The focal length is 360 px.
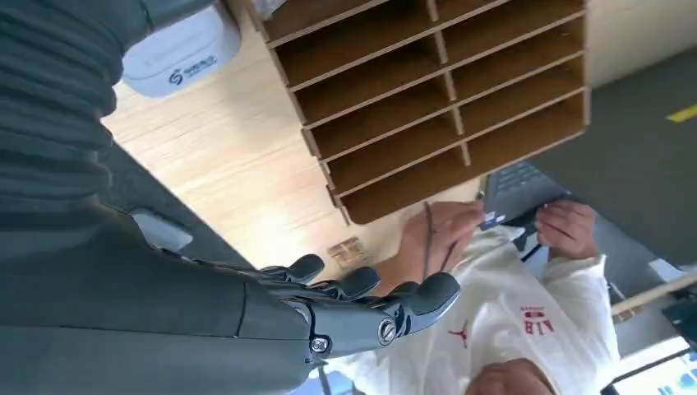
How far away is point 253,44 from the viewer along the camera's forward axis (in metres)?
0.28

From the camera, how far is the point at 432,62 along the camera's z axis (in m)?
0.23

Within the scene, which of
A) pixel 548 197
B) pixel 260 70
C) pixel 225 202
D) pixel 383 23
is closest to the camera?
pixel 383 23

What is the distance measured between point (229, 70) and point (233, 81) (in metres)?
0.01

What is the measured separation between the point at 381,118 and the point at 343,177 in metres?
0.05

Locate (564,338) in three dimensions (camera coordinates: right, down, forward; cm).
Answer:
(39.2, 25.2, 64.1)

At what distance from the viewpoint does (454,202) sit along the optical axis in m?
0.54

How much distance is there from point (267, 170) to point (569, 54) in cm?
28.2

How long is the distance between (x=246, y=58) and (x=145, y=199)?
3.971ft

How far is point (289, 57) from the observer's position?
0.23 metres

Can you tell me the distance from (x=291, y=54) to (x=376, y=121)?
7.0 cm

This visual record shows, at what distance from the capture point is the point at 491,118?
9.99 inches

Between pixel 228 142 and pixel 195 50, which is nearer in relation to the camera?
pixel 195 50

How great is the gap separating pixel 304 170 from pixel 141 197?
1.13 metres

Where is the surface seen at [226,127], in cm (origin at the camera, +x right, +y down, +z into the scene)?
(-11.1, -6.6, 32.2)

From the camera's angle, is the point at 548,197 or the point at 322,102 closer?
the point at 322,102

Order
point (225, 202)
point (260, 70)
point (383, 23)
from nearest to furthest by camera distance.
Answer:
point (383, 23) → point (260, 70) → point (225, 202)

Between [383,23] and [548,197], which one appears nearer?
[383,23]

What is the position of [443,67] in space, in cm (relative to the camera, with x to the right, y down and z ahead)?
(6.0, -8.5, 22.5)

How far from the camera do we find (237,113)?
0.32 metres

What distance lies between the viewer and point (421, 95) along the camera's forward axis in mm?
249

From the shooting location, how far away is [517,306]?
0.68 metres

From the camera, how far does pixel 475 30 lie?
0.24m
